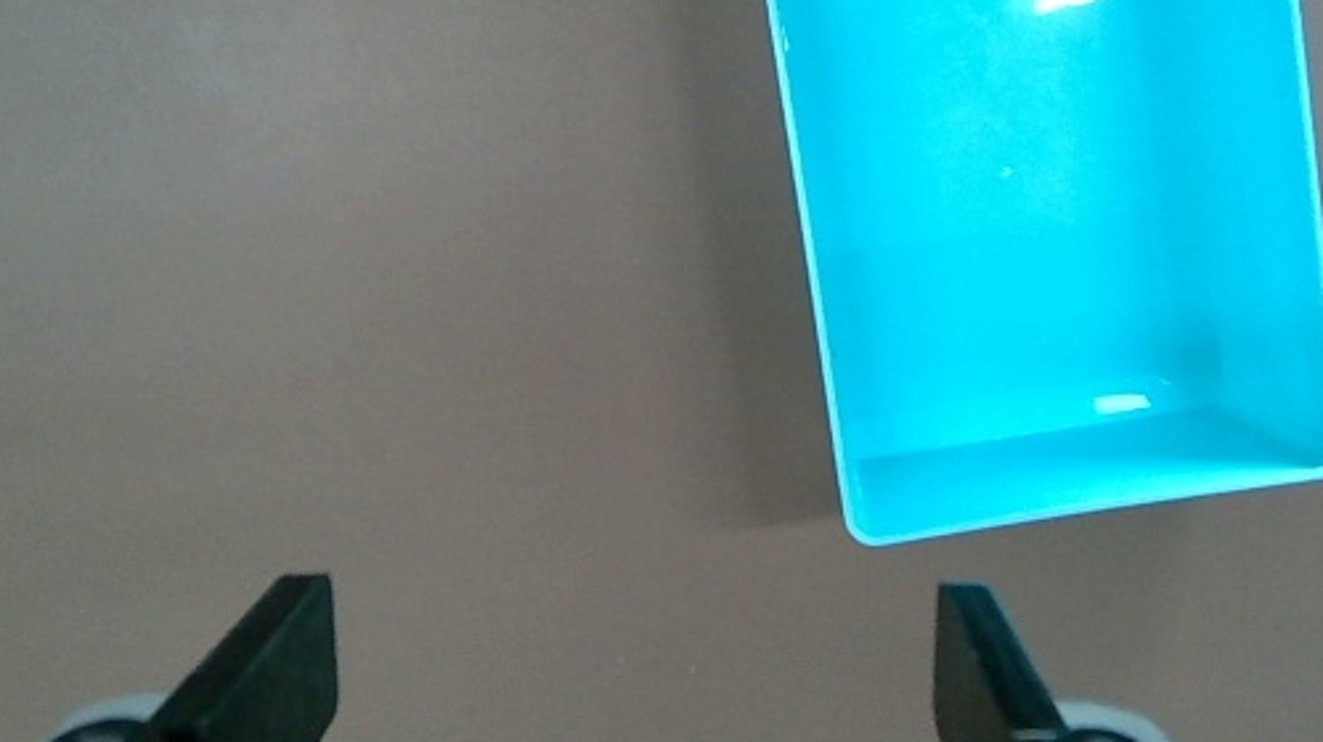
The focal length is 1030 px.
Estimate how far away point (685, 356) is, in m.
0.588
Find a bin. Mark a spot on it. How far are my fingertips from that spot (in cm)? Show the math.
Where the fingertips would meet: pixel (644, 605), depth ≈ 16.4 cm
Bin: pixel (1303, 202), depth ≈ 47.5 cm
Forward = object depth - fingertip depth = 47.5 - 16.4 = 31.1 cm
Right of the fingertips ≈ 28.6 cm
Down from the fingertips ≈ -7.3 cm
Distance = √(forward² + right² + down²) = √(31.1² + 28.6² + (-7.3)²) = 42.9 cm
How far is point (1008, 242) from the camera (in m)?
0.579
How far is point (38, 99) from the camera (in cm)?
58.5
